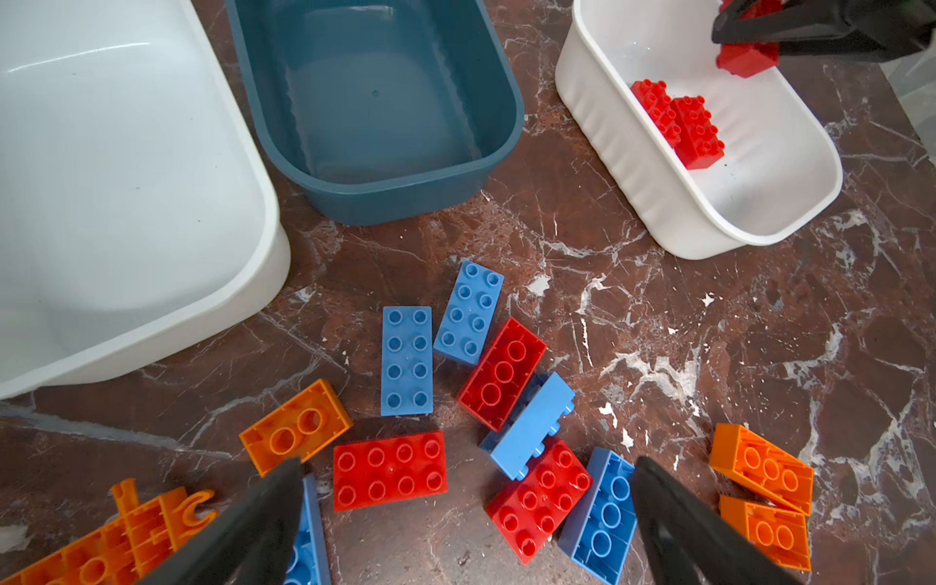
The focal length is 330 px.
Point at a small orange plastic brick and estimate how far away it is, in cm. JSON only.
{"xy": [307, 423], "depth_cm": 18.9}
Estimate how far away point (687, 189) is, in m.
0.236
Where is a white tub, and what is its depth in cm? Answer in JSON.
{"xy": [144, 246], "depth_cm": 21.1}
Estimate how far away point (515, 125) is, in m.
0.214
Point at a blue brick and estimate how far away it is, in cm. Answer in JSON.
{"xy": [459, 338], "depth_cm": 21.9}
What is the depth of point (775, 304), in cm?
30.1
